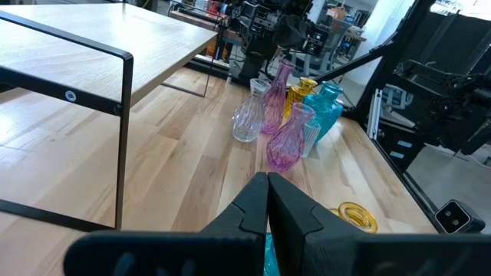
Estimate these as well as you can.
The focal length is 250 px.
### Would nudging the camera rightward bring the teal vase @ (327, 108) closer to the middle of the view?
Yes

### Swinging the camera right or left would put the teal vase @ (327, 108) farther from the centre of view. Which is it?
Left

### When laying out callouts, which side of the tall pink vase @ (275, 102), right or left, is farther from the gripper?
Right

